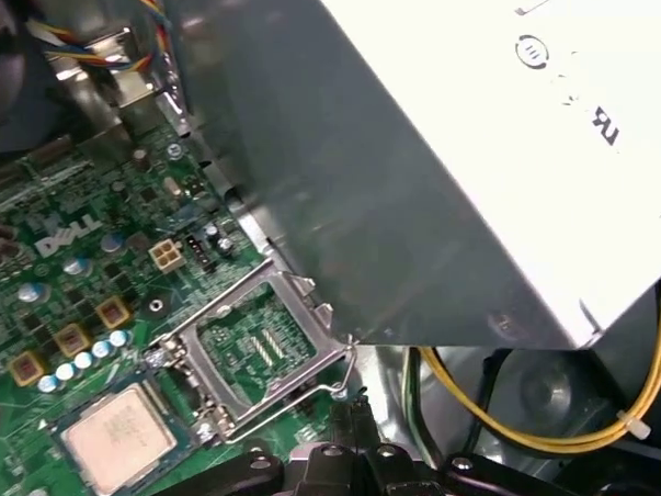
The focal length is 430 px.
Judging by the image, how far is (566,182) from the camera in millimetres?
68

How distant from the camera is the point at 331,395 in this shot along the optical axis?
191mm

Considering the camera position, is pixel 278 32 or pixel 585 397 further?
pixel 585 397

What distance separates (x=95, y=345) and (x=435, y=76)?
0.16 meters

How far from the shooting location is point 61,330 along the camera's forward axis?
0.550 feet

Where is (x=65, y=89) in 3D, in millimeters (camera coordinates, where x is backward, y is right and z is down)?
(-128, -79, -47)

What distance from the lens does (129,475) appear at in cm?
16.5

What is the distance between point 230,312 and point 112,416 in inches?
2.39

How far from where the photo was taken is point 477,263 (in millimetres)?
72

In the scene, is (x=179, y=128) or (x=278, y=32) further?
(x=179, y=128)

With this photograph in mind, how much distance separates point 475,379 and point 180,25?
198mm

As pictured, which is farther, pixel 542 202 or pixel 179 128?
pixel 179 128

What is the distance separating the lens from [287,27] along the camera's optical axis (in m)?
0.08

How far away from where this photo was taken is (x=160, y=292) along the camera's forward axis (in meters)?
0.19

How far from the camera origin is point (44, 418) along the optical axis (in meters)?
0.17

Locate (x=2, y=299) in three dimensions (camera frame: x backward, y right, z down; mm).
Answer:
(-174, -134, 21)

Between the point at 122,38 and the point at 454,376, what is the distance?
210 mm

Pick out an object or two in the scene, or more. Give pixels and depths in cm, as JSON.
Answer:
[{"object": "cpu", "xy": [118, 436], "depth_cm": 16.7}]
